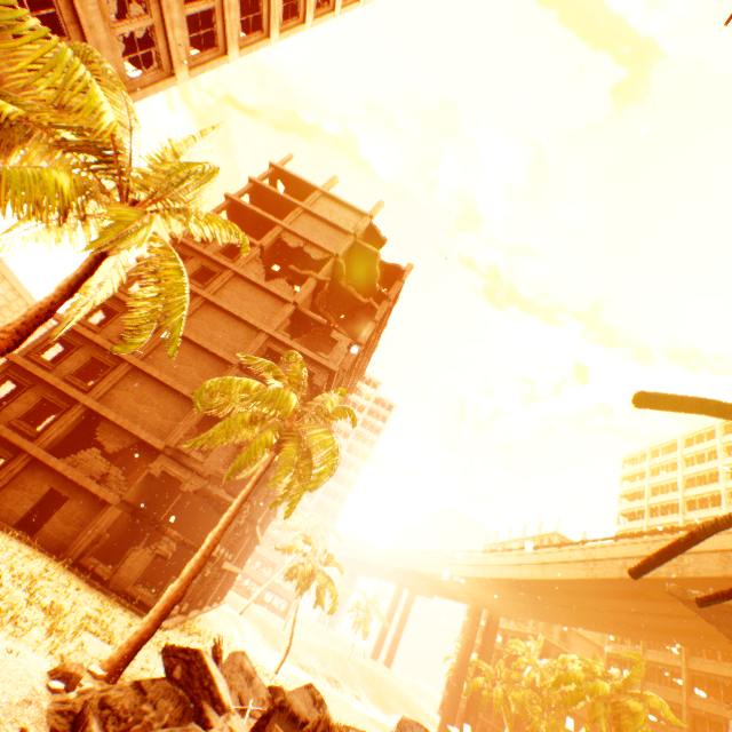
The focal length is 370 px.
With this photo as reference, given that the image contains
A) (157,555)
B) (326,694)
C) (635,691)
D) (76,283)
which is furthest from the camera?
(326,694)

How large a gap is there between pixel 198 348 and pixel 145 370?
3.17 meters

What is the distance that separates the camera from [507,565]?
1719 inches

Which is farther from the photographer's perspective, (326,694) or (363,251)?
(326,694)

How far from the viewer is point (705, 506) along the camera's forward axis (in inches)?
1757

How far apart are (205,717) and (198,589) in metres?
17.3

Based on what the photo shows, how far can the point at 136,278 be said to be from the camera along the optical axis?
24.5 m

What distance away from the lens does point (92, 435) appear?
21406 mm

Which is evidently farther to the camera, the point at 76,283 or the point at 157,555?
the point at 157,555

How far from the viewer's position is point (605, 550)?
31500mm

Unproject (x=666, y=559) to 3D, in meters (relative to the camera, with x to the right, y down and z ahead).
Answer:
(0.95, 0.62, 1.16)

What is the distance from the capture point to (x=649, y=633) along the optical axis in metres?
35.2

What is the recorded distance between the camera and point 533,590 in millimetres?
42969

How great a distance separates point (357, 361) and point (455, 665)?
4370cm

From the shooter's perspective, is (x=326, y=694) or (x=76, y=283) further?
(x=326, y=694)

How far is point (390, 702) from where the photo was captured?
50.1 metres

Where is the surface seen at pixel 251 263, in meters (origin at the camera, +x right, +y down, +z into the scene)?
(-8.60, -7.66, 27.38)

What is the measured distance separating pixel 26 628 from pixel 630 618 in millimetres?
45513

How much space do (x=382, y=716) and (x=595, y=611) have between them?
29.4 meters

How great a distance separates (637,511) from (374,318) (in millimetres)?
48898

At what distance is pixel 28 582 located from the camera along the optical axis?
12391 millimetres

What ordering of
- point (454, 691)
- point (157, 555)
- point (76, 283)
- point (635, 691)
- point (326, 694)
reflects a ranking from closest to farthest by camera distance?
point (76, 283) < point (157, 555) < point (635, 691) < point (326, 694) < point (454, 691)

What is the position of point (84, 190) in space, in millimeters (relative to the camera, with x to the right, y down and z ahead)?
(-5678, -3536, 7371)
